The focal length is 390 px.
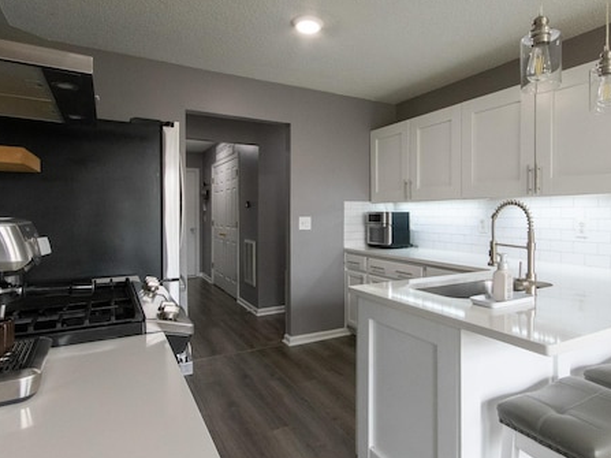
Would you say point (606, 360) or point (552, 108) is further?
point (552, 108)

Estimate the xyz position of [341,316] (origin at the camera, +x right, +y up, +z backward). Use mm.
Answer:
(378, -882, -3945)

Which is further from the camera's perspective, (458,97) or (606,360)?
(458,97)

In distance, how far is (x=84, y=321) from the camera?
1259 mm

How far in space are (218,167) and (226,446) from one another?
16.8 feet

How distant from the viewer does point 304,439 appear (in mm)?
2178

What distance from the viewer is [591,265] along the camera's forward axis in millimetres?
2387

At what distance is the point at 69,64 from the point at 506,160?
2.56 metres

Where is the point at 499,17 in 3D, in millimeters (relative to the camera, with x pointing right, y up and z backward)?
(1182, 1288, -2215)

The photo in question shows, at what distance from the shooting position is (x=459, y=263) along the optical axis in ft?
9.04

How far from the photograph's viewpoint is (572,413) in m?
1.12

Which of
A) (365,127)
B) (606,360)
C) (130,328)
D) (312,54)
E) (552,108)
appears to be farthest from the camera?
(365,127)

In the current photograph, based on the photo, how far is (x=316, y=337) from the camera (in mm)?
3828

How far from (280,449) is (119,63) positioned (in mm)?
2808

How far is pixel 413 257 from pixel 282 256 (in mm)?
2096

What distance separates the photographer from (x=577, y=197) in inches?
95.9

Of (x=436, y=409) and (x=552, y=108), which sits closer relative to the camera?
(x=436, y=409)

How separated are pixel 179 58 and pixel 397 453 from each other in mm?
2935

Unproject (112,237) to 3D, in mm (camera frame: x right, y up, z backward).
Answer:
(-963, -38, -2080)

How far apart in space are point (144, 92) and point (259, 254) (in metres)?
2.30

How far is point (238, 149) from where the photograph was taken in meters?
5.46

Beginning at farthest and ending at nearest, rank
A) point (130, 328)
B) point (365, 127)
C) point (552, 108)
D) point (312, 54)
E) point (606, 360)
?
point (365, 127) → point (312, 54) → point (552, 108) → point (606, 360) → point (130, 328)

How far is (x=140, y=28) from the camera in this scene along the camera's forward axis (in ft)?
8.31
